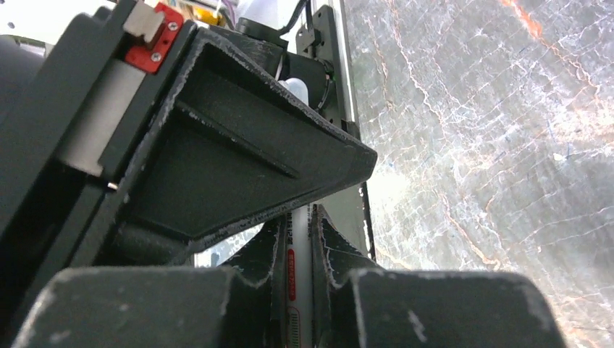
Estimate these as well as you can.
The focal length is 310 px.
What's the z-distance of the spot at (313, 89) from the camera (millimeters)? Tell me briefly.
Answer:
The z-distance from the camera to the spot at (313, 89) is 345 mm.
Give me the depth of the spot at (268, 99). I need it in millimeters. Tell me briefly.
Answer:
The spot at (268, 99) has a depth from the camera of 113 mm.
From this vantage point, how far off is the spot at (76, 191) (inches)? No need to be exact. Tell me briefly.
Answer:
From the lens, the spot at (76, 191) is about 3 in away.
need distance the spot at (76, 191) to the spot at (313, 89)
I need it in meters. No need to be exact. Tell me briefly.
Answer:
The real-world distance between the spot at (76, 191) and the spot at (313, 89) is approximately 0.29 m.
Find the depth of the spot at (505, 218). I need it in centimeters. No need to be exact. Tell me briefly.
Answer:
Along the camera's viewing axis, the spot at (505, 218) is 21 cm out.
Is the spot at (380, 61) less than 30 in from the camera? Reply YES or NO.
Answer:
YES
